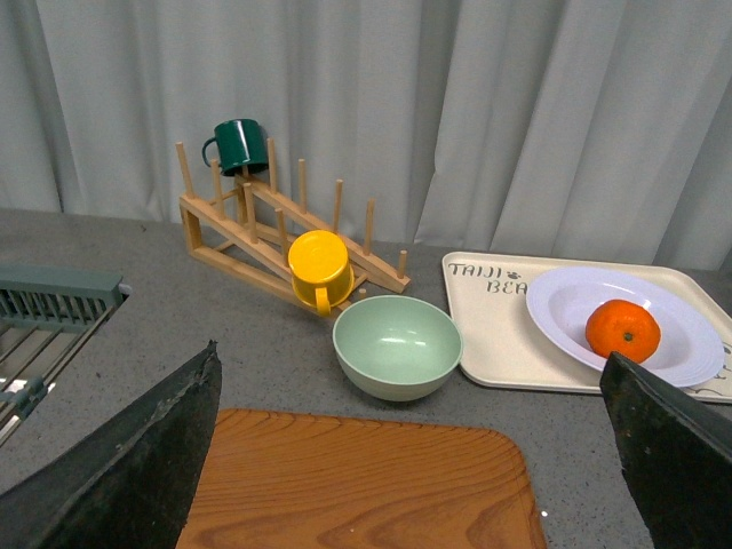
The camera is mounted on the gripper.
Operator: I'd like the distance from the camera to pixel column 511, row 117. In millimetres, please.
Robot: 647 mm.
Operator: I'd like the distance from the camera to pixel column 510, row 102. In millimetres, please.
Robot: 634 mm.
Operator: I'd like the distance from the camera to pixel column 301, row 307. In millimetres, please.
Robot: 603 mm.
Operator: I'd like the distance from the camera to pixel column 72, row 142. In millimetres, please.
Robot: 699 mm.
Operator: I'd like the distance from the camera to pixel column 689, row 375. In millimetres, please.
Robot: 504 mm.
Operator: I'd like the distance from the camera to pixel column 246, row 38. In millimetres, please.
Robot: 623 mm.
